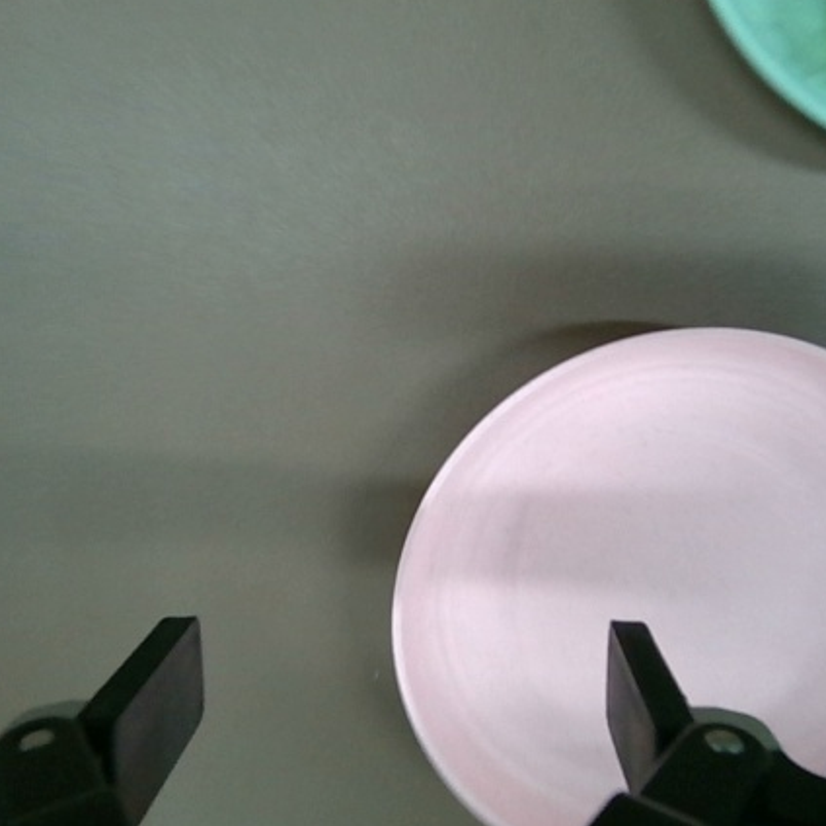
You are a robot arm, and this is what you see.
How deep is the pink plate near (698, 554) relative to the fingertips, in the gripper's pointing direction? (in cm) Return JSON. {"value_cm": 11.0}
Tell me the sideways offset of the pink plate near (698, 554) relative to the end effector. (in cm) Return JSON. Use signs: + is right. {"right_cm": 10.0}
